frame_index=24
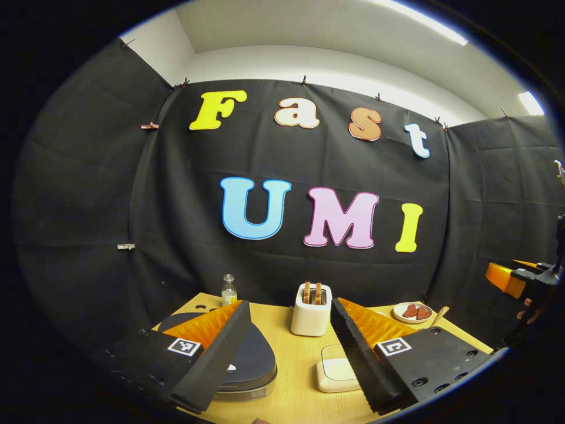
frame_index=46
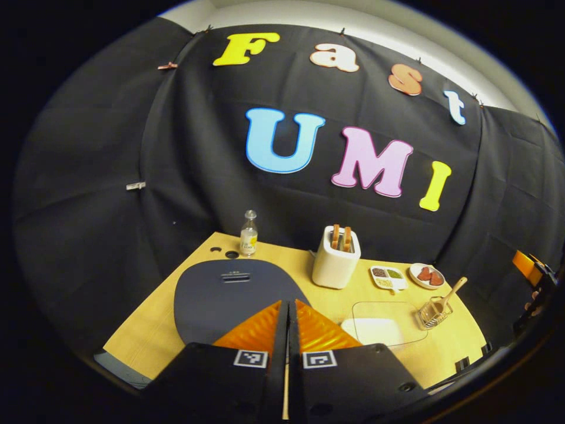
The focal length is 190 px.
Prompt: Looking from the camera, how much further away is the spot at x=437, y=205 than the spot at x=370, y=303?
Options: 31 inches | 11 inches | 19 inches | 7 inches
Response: 11 inches

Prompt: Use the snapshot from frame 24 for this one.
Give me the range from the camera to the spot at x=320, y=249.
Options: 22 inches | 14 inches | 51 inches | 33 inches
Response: 33 inches

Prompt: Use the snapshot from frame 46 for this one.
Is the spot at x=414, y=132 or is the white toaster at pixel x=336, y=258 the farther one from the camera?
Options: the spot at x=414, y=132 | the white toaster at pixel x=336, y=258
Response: the spot at x=414, y=132

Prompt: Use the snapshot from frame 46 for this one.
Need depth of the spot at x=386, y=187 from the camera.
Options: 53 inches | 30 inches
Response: 30 inches

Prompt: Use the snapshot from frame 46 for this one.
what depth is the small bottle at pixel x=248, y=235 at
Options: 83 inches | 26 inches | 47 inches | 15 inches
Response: 26 inches

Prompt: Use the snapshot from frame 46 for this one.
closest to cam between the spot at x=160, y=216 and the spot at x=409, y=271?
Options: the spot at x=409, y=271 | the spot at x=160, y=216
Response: the spot at x=409, y=271

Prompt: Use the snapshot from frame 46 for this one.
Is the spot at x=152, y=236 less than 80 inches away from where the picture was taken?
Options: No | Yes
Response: Yes

